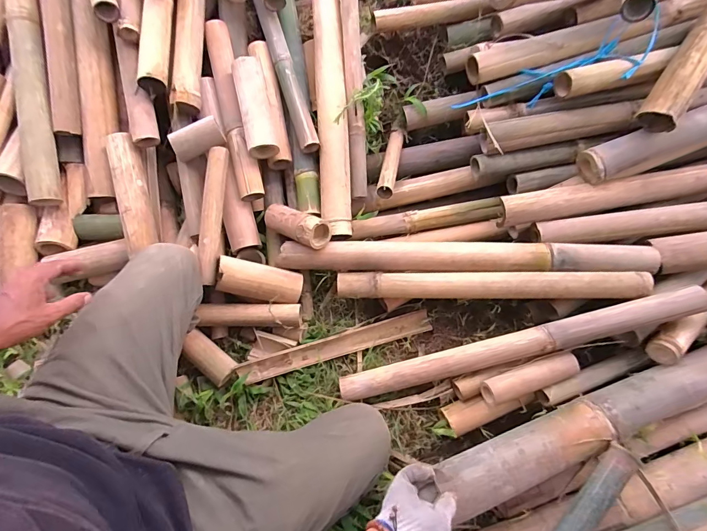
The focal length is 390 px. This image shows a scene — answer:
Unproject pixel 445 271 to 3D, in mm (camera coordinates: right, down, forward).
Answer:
(196, 13, 827)

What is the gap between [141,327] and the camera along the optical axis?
0.624m

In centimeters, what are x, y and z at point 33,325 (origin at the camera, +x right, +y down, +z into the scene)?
(-40.8, 7.6, 49.6)

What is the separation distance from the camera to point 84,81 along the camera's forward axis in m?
0.857

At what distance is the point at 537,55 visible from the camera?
83.8cm

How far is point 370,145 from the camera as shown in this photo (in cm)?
95.6

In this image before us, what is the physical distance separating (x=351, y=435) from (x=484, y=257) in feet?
1.437

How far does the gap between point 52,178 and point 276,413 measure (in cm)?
67.6

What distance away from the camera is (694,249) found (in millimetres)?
790

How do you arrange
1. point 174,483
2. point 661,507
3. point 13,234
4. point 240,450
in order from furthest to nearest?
point 13,234
point 661,507
point 240,450
point 174,483

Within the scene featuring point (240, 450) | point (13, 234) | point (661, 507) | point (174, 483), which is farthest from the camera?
point (13, 234)

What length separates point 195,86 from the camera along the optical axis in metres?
0.844

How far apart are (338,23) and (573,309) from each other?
829mm

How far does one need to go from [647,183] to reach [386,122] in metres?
0.623

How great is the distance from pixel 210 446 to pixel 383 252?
477 mm

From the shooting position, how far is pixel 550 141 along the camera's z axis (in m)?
0.867

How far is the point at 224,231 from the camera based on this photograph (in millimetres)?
868

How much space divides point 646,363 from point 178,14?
4.078 feet

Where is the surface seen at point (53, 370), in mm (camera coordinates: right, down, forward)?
(-433, 151, 561)

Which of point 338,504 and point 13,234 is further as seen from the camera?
point 13,234

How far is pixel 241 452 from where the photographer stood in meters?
0.561

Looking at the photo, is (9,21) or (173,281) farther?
(9,21)

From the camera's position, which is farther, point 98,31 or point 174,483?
point 98,31
